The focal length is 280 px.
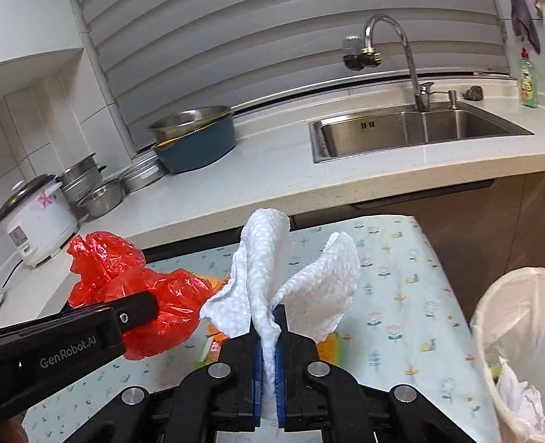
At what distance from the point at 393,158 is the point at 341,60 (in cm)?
60.7

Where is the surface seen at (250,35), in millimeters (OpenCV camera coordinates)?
(-75, -670, 836)

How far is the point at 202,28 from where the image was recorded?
823 mm

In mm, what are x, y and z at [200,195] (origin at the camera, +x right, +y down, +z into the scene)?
(-159, -59, 604)

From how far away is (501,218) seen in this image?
45.2 cm

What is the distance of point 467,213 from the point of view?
45.9 cm

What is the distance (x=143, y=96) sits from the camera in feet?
3.21

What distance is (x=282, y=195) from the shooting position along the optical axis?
0.47 meters

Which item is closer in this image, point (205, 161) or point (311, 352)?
point (311, 352)

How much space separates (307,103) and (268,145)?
27.7 centimetres

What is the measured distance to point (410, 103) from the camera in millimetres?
857

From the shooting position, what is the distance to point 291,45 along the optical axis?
2.788 feet

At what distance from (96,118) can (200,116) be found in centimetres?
54.7

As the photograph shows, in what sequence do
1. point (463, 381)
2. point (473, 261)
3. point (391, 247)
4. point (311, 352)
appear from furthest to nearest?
point (473, 261) → point (391, 247) → point (463, 381) → point (311, 352)

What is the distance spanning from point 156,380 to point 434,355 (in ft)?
1.08

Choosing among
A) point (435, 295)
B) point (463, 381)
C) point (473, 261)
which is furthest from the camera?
point (473, 261)

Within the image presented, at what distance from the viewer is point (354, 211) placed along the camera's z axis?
47.3 cm

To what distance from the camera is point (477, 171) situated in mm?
398

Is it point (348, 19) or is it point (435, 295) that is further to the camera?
point (348, 19)

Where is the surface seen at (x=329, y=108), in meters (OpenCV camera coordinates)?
(0.199, -0.399, 0.913)

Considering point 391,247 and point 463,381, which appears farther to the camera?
point 391,247

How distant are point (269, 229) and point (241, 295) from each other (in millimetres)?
36

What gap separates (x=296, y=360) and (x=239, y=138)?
99.0 cm
